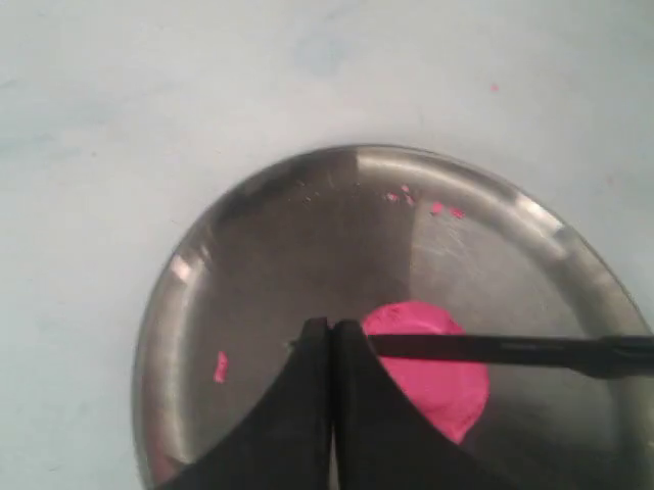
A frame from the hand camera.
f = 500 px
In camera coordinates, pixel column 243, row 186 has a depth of 27.7 cm.
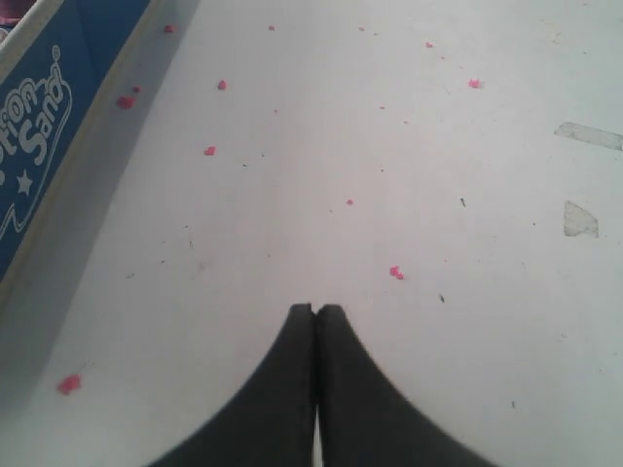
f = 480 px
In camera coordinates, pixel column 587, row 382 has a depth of 23.6 cm.
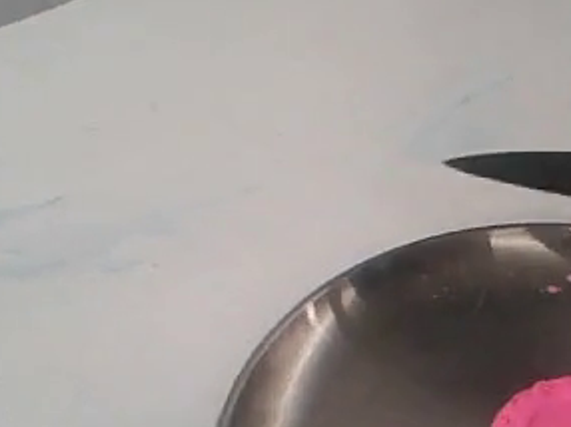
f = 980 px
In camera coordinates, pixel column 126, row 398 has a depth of 37.7 cm.
